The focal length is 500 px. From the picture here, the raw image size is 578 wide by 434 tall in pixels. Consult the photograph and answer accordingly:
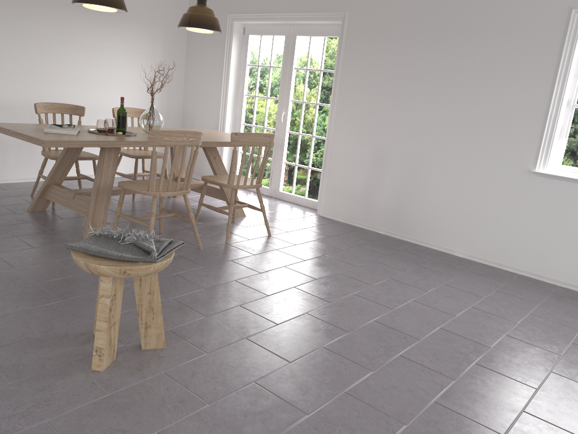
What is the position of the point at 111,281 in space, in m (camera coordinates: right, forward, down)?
(-0.74, 2.09, 0.27)

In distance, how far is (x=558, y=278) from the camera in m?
3.99

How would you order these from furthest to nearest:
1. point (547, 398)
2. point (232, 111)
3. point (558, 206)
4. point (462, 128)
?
point (232, 111), point (462, 128), point (558, 206), point (547, 398)

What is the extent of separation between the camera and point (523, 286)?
12.7 feet

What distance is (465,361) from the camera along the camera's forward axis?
258cm

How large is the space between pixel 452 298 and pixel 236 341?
1669mm

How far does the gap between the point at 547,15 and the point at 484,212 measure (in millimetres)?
1607

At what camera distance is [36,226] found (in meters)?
3.95

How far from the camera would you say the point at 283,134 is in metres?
5.92

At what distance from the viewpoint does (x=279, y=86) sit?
5855 mm

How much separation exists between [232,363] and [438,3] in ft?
11.9

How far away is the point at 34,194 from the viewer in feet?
16.2

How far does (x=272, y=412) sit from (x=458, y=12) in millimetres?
3714

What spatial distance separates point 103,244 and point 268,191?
3.99 meters

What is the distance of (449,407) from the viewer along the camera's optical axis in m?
2.16

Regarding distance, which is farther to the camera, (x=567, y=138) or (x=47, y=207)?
(x=47, y=207)

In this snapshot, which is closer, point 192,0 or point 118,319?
point 118,319

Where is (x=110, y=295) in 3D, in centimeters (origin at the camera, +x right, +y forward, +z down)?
(-75, 209, 33)

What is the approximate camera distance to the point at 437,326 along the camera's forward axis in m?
2.96

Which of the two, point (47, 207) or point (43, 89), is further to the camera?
point (43, 89)

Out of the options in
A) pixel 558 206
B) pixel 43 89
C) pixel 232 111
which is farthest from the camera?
pixel 232 111

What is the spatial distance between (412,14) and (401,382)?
346 centimetres

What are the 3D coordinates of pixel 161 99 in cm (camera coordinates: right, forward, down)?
(-165, 645, -151)
